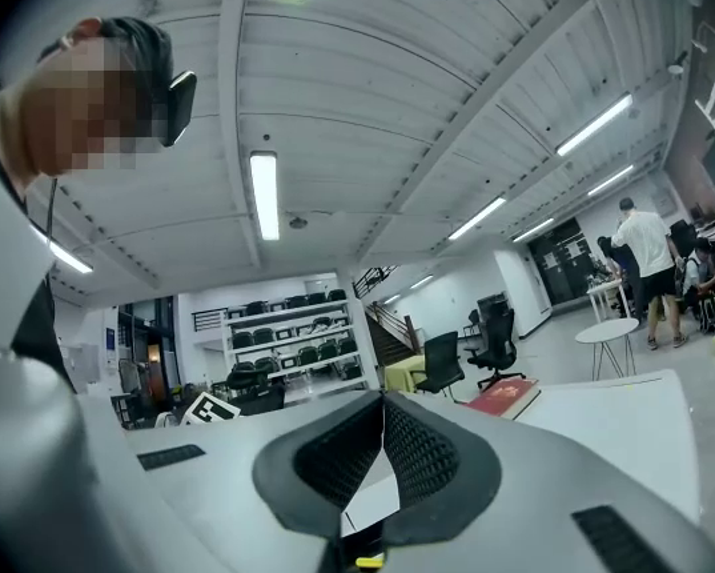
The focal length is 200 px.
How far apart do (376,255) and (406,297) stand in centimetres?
221.0

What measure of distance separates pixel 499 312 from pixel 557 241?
4690 millimetres

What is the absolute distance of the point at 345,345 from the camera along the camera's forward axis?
124.24 inches

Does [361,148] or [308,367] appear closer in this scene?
[361,148]

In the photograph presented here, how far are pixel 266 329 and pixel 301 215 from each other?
1.72 m

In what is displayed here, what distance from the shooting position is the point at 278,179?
2004 millimetres

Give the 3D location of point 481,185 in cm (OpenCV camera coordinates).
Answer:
(197.1, -167.4, 271.4)

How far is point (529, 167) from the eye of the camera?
227.5 centimetres

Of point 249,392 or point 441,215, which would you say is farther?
point 441,215

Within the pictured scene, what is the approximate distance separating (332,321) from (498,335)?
2454 millimetres

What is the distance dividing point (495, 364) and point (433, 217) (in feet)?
8.82

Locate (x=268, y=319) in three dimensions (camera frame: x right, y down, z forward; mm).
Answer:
(-1433, 511, 3109)

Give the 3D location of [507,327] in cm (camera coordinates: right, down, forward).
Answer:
(183.4, 49.7, 202.7)

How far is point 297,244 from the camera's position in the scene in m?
3.36

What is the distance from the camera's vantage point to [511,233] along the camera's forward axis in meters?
4.46

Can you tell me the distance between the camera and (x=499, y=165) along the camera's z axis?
2270mm

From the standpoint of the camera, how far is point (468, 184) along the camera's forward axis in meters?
2.65

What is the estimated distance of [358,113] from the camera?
57.96 inches

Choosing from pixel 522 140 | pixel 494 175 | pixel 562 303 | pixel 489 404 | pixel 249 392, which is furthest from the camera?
pixel 562 303

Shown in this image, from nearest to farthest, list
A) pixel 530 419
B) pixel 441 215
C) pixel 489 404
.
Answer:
pixel 530 419, pixel 489 404, pixel 441 215

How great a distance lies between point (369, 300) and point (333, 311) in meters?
2.01

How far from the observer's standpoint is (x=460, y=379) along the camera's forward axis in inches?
79.06

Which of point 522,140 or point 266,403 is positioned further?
point 522,140
